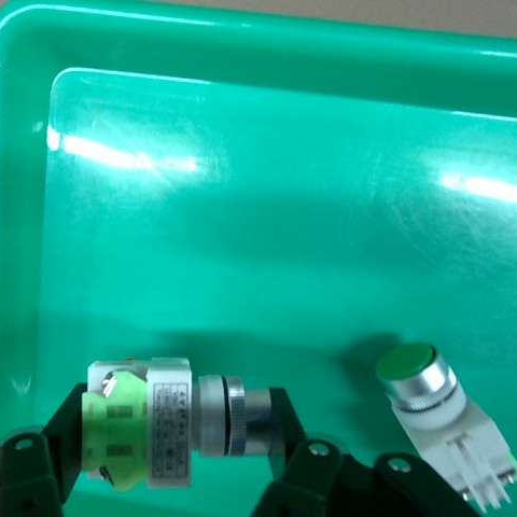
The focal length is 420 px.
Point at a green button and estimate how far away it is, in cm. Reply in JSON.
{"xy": [405, 361], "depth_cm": 17.6}
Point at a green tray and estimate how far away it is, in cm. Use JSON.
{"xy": [276, 199], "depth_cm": 18.5}
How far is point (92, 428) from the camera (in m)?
0.130
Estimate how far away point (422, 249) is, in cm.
18.3
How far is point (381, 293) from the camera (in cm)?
18.8
